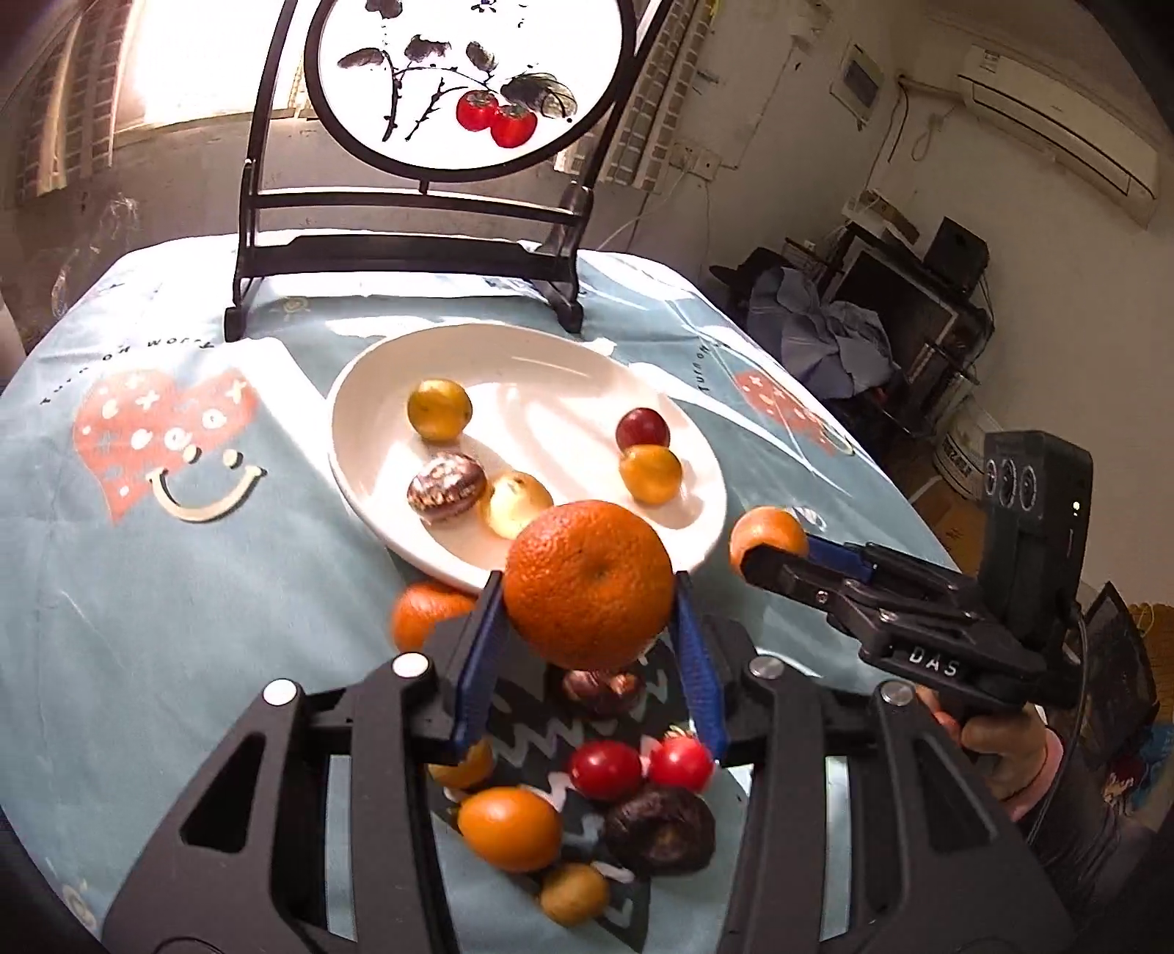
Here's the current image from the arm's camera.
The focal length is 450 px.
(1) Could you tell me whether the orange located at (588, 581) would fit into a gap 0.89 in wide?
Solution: no
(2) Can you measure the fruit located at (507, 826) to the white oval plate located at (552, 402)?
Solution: Estimated: 28.8 cm.
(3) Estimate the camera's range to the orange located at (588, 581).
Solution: I'd say 10.8 cm.
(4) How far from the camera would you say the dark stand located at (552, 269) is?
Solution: Looks like 47.8 cm.
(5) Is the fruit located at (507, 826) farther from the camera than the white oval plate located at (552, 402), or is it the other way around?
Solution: The white oval plate is deeper.
